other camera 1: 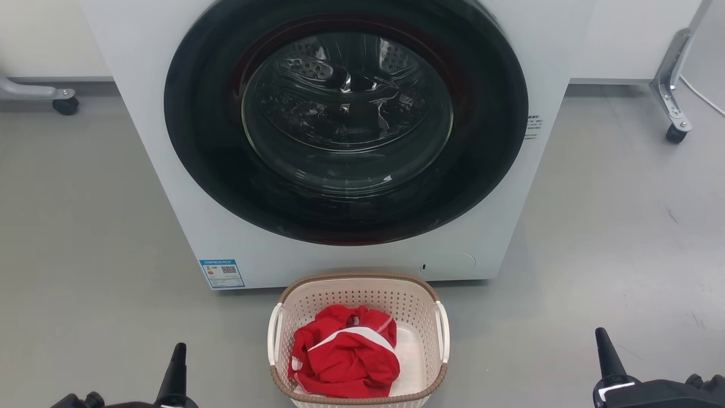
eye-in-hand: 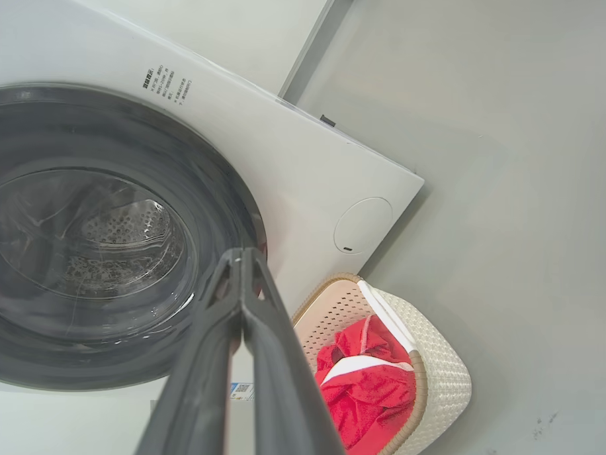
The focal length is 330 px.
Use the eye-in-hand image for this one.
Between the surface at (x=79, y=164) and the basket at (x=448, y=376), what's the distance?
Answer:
~0.521 m
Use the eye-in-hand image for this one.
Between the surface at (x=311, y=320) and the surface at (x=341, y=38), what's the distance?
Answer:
~0.888 m
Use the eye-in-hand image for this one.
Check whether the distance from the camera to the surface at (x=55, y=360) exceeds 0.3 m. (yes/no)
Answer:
yes
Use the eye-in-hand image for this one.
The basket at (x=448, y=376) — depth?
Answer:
~0.421 m
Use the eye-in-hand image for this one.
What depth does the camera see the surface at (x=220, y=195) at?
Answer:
~0.427 m
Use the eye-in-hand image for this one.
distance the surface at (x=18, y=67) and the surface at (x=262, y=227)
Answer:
~0.334 m
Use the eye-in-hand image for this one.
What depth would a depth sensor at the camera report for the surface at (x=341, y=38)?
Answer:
~1.053 m
